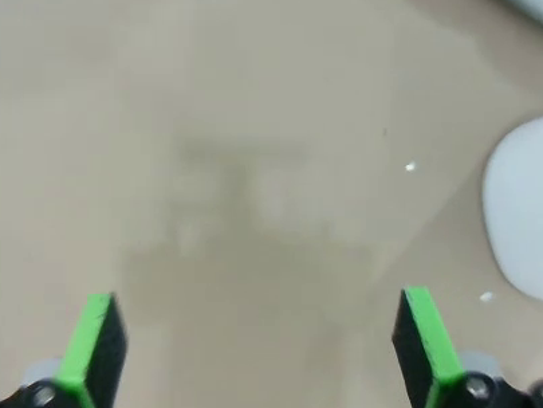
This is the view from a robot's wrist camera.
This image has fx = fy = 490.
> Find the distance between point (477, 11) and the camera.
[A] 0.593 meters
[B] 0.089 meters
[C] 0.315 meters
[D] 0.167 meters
[C]
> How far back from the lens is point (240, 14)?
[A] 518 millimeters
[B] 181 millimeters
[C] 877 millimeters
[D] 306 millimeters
[D]
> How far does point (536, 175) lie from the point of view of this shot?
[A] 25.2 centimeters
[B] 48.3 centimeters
[A]
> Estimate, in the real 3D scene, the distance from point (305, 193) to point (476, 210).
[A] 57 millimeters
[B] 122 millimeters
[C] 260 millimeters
[B]
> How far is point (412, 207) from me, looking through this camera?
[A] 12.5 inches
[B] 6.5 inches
[A]
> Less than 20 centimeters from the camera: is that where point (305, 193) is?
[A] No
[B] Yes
[A]
